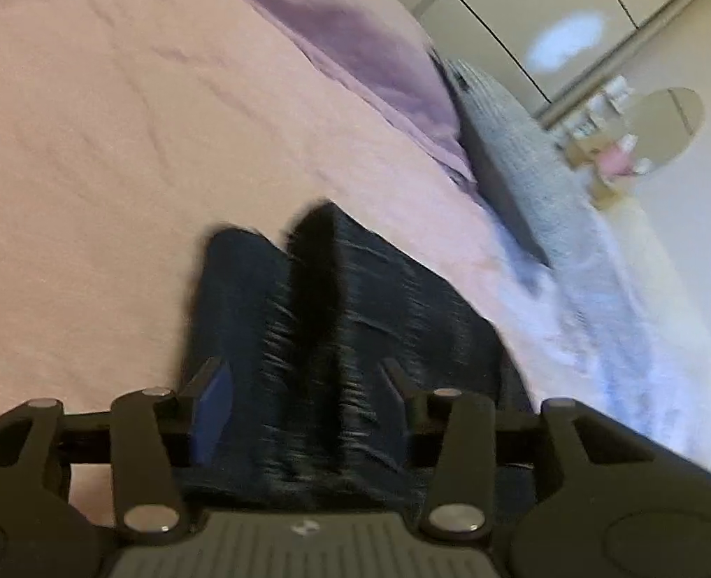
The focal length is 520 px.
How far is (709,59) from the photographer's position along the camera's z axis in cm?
183.5

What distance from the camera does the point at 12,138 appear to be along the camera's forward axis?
7.48 inches

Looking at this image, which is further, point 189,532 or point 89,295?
point 89,295

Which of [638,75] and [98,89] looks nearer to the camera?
[98,89]

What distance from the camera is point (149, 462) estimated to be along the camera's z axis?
2.92 inches

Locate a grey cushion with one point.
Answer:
(518, 161)

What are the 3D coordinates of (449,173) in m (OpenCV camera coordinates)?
(0.123, -0.148, 0.667)

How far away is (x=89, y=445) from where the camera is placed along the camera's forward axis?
0.09m

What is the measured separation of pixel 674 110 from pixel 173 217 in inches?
92.25

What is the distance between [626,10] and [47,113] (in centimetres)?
261.5

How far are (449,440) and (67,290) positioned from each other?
15.6 cm

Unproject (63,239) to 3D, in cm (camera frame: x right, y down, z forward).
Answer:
(-11.6, -1.8, 18.7)

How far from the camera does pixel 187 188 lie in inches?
10.45

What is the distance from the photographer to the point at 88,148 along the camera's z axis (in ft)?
0.73

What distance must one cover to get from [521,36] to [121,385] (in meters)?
2.43

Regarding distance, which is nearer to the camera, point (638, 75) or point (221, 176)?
point (221, 176)

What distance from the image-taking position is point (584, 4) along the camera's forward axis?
2001 millimetres

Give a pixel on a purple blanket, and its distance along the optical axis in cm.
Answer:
[315, 0], 60.0 cm

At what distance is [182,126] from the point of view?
0.29 meters

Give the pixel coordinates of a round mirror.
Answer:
[665, 133]
